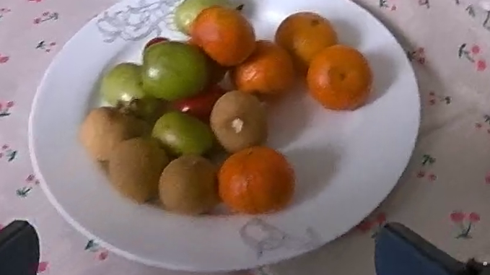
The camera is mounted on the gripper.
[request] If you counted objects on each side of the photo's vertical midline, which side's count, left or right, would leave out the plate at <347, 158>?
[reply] left
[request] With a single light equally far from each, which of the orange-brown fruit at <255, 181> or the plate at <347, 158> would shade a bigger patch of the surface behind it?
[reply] the plate
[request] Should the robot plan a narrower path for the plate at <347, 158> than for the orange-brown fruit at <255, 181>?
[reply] no
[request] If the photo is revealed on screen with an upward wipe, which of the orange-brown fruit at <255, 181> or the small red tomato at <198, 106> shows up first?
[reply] the orange-brown fruit
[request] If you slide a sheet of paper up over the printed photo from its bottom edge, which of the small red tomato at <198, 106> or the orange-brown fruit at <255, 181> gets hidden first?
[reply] the orange-brown fruit
